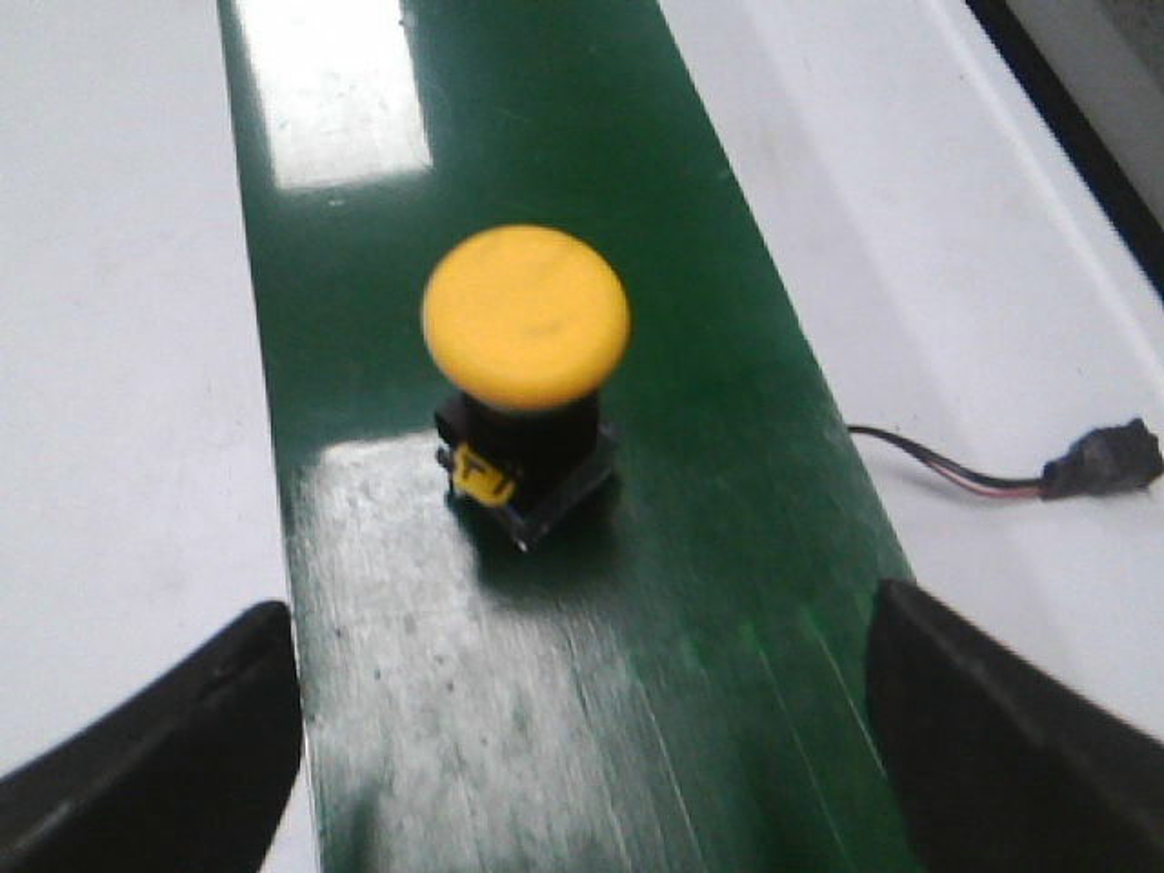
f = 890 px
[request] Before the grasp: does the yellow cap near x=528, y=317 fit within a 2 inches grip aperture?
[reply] Yes.
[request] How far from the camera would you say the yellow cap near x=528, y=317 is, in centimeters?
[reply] 15.0 centimeters.
